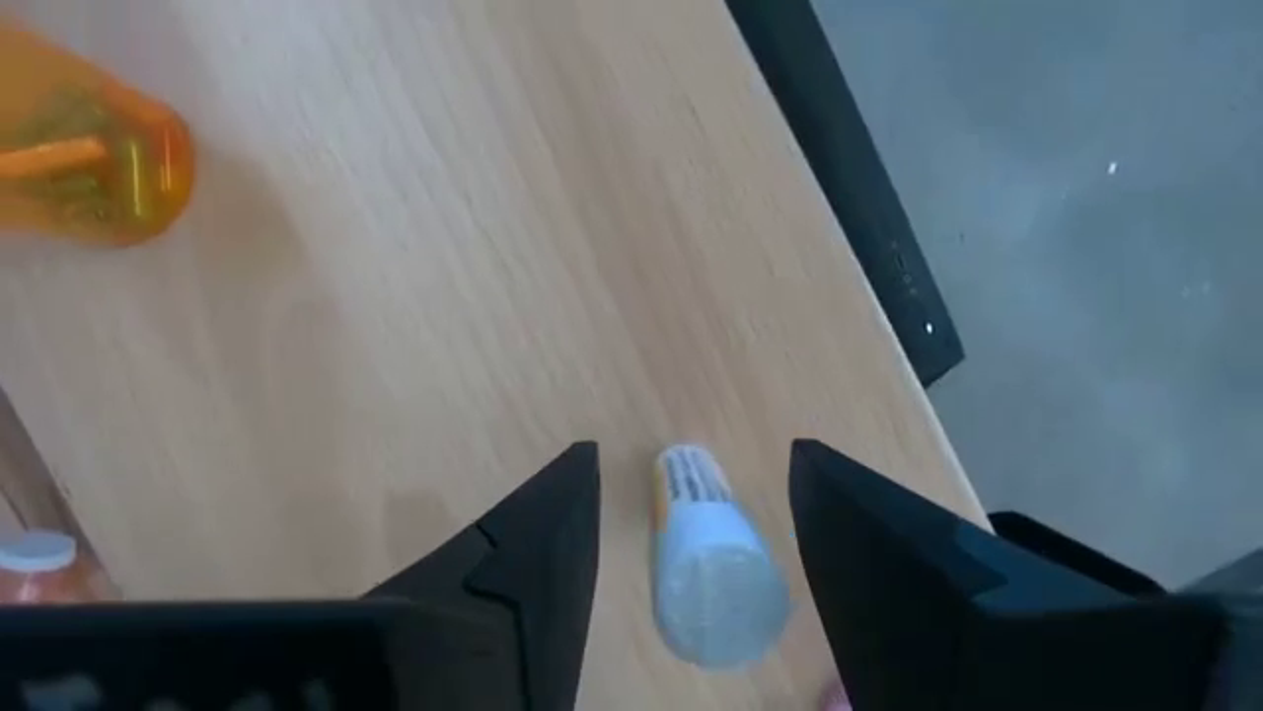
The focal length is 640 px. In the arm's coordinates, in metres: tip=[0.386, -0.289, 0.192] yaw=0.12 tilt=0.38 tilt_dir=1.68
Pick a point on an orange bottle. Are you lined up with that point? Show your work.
Orange bottle: pixel (93, 141)
Going straight down, the gripper lands at: (687, 437)
Offset right in the picture: about -0.123 m
Offset up in the picture: about 0.063 m
Picture right, in the arm's axes = (cos(yaw), sin(yaw)) = (cos(0.12), sin(0.12)) = (0.993, 0.120)
Picture up, in the arm's axes = (-sin(yaw), cos(yaw)) = (-0.120, 0.993)
Move = offset right * picture right + offset up * picture up = -0.123 * (0.993, 0.120) + 0.063 * (-0.120, 0.993) = (-0.130, 0.048) m
New position = tip + move = (0.386, -0.289) + (-0.130, 0.048) = (0.256, -0.241) m
Distance to move = sqrt((-0.130)^2 + 0.048^2) = 0.139 m
Lined up (within 0.02 m)? 0.139 >= 0.02, so no
